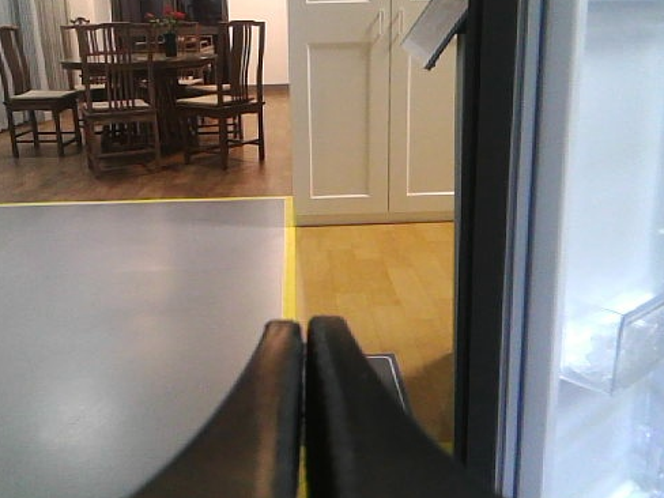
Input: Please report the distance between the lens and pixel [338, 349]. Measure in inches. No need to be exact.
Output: Roughly 4in.
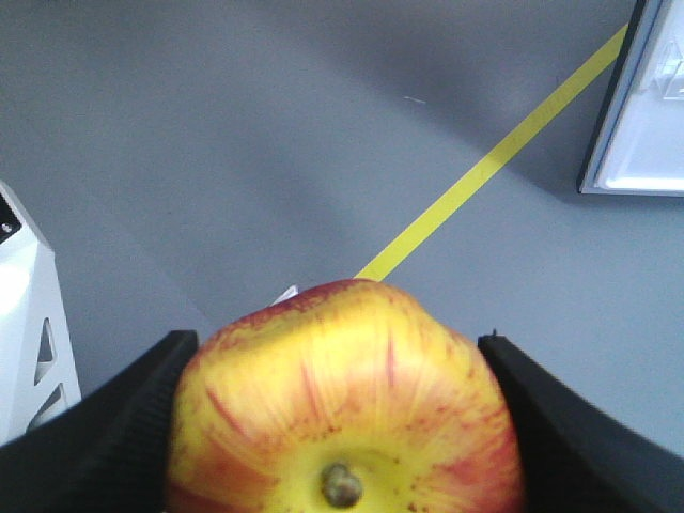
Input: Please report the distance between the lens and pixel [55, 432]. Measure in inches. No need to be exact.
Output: Roughly 3in.
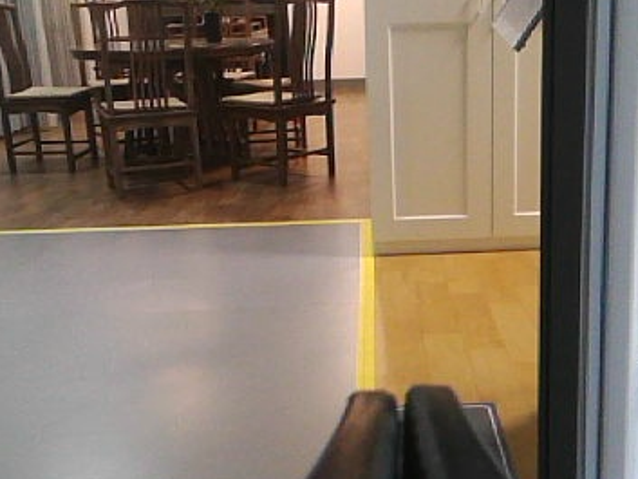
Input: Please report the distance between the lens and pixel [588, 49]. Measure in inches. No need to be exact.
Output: Roughly 30in.
